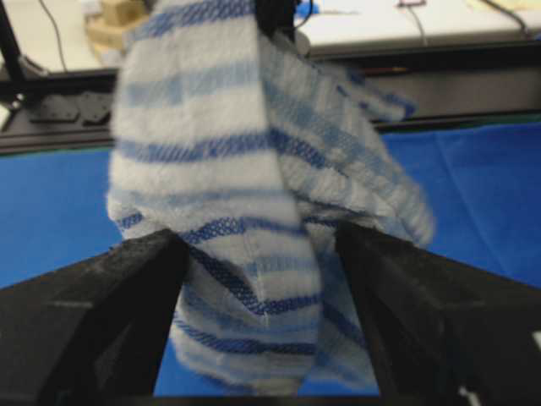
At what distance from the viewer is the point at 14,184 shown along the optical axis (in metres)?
0.551

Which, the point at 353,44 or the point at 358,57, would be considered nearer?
the point at 358,57

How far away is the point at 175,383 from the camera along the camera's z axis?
374 millimetres

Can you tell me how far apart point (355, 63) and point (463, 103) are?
15.6cm

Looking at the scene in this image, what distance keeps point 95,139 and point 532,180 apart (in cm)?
45.4

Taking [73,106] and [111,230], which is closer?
[111,230]

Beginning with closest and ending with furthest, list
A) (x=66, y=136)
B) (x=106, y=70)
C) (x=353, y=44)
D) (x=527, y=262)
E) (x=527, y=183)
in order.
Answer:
(x=527, y=262) → (x=527, y=183) → (x=66, y=136) → (x=106, y=70) → (x=353, y=44)

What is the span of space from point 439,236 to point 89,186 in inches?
13.16

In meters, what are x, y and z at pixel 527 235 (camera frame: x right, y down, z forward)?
(0.221, 0.020, 0.466)

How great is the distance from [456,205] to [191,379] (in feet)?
0.926

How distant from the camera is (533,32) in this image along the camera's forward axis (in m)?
0.854

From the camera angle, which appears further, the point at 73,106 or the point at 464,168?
the point at 73,106

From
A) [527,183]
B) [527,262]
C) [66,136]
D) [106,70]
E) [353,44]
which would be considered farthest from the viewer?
[353,44]

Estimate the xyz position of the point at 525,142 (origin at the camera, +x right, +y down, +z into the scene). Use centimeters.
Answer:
(26.6, -7.1, 56.7)

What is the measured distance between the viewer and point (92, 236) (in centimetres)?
48.8

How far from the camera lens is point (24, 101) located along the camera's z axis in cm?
69.3

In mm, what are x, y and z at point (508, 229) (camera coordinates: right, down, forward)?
(207, 15, 472)

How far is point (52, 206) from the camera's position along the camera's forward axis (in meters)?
0.523

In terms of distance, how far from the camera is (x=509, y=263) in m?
0.444

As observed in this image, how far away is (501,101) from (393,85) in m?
0.127

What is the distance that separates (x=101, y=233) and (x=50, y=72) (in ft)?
1.090

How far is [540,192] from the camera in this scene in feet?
1.663

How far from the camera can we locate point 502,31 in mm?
857
